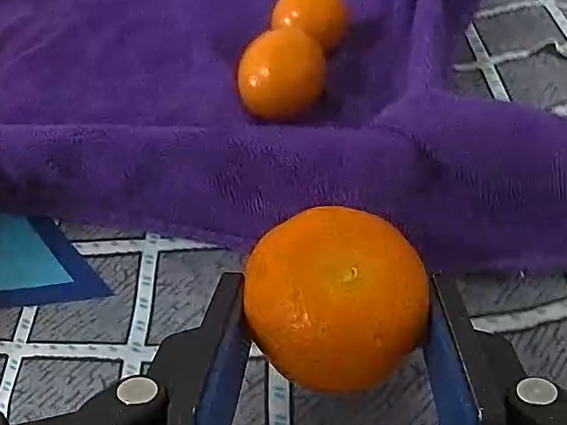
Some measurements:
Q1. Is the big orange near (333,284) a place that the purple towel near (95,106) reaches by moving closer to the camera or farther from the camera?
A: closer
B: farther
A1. A

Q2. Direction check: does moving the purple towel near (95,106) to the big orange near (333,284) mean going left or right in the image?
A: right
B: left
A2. A

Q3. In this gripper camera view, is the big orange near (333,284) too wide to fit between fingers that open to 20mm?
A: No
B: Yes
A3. B

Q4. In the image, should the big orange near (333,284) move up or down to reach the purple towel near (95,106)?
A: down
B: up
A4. B

